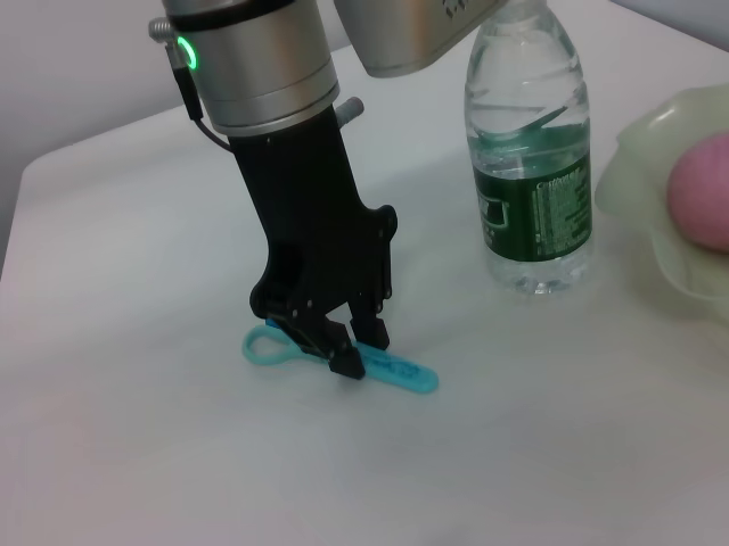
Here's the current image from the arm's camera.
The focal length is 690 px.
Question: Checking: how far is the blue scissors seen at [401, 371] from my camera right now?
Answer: 35.9 centimeters

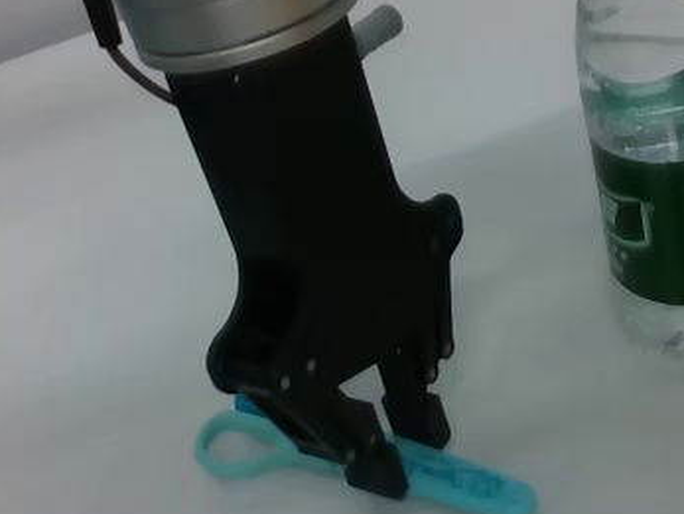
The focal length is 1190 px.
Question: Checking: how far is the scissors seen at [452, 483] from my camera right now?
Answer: 35.7 centimeters

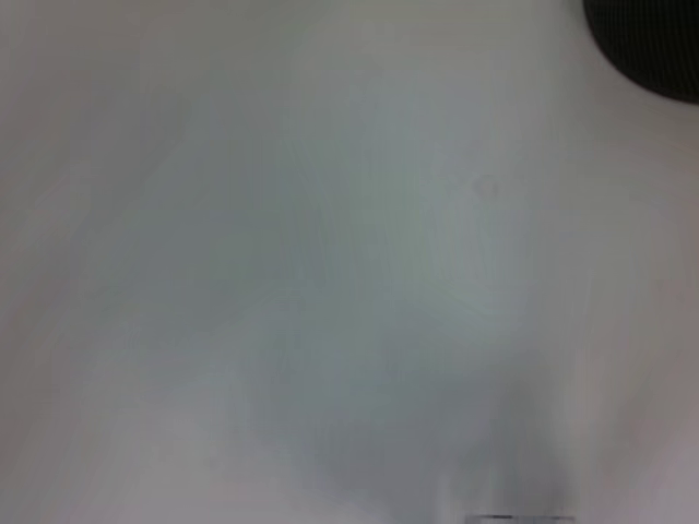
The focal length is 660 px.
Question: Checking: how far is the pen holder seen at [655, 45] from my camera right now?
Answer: 20.1 centimeters

